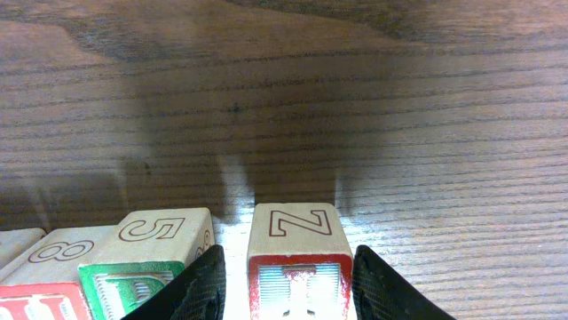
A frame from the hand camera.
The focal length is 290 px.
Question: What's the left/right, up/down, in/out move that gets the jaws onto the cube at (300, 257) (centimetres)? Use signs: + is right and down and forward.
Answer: (0.5, -1.0, -0.8)

